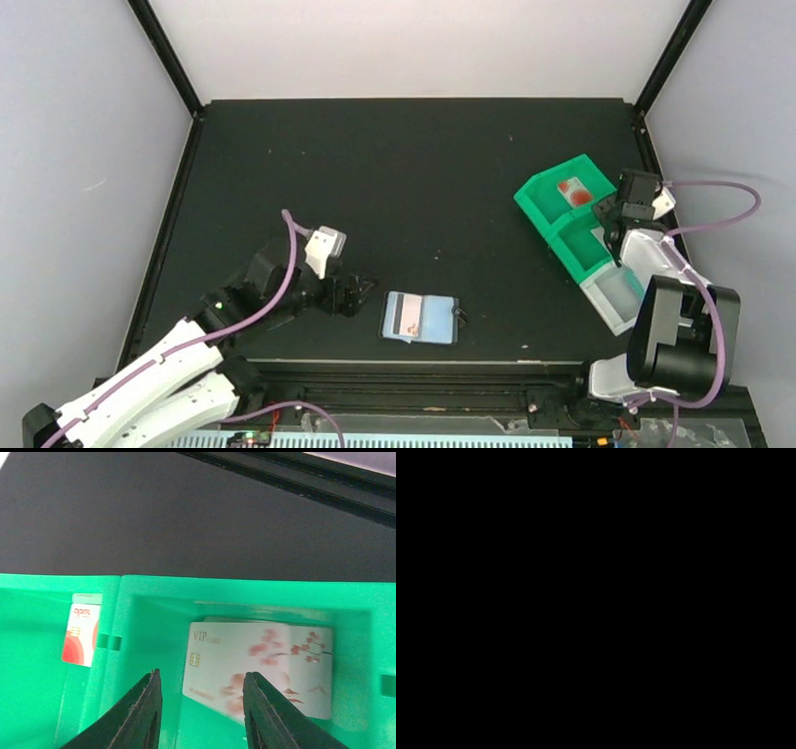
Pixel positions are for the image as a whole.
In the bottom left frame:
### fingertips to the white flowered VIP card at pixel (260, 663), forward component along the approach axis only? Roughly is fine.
Roughly 56 millimeters

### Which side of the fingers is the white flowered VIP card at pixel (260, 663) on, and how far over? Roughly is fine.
39 millimeters right

